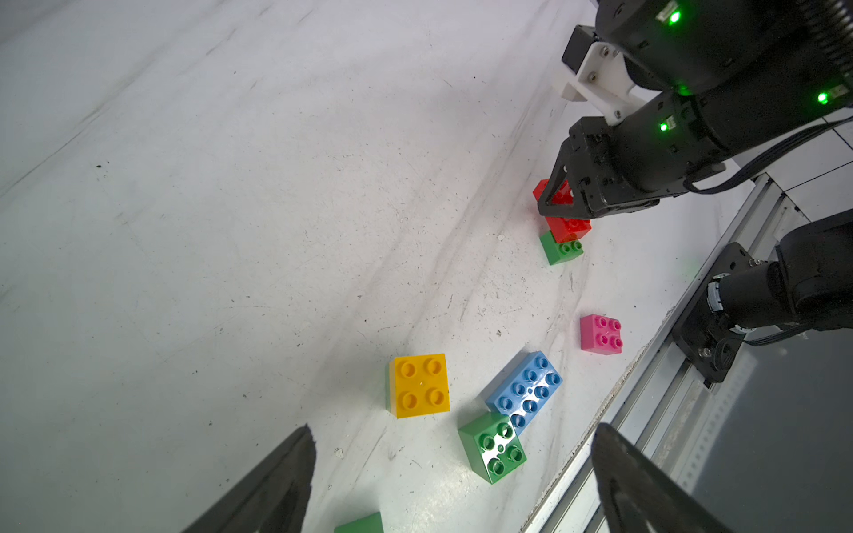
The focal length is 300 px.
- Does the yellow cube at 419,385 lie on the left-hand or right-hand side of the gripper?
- Going by the photo, left.
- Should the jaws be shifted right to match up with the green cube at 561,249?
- Yes.
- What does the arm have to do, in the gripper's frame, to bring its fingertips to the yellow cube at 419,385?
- Go 1.3 cm left, 4.8 cm down and 6.4 cm forward.
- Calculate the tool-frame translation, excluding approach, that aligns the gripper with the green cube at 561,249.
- The in-plane displacement from the gripper axis to the green cube at 561,249 amounts to 12.3 cm right and 3.4 cm down.
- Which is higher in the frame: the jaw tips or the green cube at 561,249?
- In the frame, the green cube at 561,249 appears higher than the jaw tips.
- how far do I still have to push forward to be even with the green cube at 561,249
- I'd say 21.8 cm.
